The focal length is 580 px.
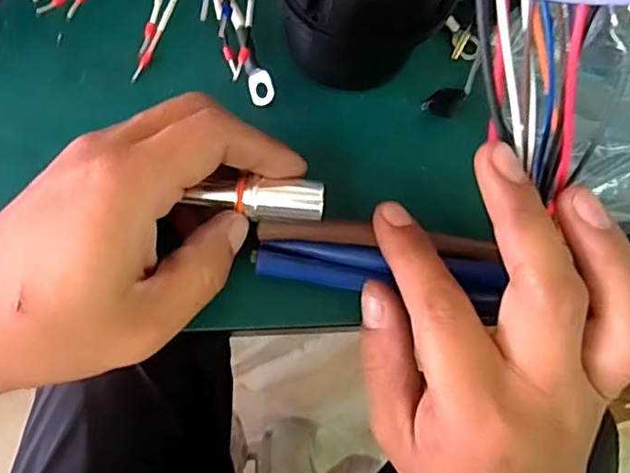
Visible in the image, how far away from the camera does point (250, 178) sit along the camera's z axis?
22.4 cm

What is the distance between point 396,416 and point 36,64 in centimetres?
22.3

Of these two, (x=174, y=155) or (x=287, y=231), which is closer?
(x=174, y=155)

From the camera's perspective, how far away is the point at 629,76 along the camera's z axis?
25.8 cm

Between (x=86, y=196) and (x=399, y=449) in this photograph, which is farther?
(x=399, y=449)

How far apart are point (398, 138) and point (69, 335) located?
0.16m

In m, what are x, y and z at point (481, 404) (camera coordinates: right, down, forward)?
(0.052, 0.052, 0.193)

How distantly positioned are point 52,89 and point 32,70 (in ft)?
0.04

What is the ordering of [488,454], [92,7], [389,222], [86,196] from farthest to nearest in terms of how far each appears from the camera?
[92,7] > [389,222] > [488,454] > [86,196]

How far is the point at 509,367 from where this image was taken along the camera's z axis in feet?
0.65

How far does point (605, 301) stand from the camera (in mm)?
186

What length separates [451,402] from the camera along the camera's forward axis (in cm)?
19.7

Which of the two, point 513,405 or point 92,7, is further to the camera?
point 92,7

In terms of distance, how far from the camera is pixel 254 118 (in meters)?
0.27

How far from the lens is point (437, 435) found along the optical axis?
205mm

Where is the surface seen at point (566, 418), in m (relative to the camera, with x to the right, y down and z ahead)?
(0.080, 0.057, 0.199)

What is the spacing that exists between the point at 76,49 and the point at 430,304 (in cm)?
20.1

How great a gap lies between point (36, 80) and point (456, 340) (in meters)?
0.22

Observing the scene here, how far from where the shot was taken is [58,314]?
177 millimetres

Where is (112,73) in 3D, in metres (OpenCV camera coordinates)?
(-0.097, -0.078, 0.262)

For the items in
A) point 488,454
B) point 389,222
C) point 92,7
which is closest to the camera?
point 488,454

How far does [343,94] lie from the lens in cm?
27.3

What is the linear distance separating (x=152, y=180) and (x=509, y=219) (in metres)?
0.11
